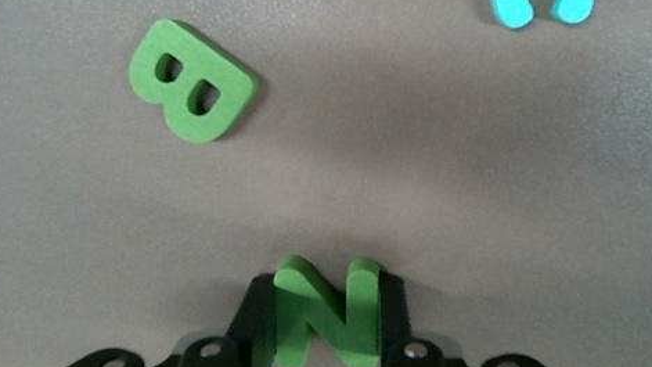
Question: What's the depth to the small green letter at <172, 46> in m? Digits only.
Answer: 0.139

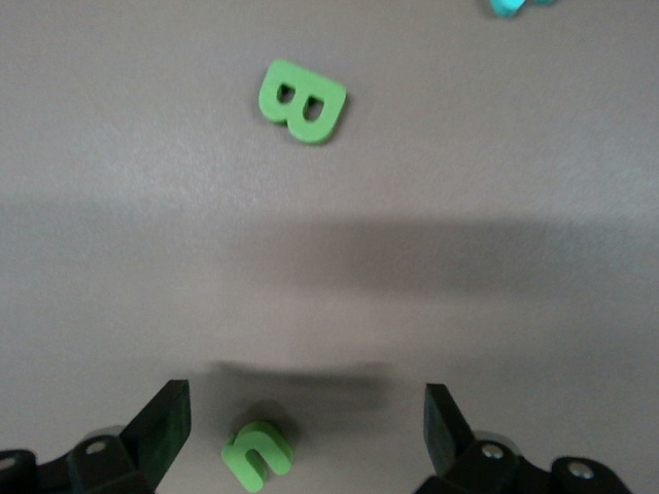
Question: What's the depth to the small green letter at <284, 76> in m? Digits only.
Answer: 0.150

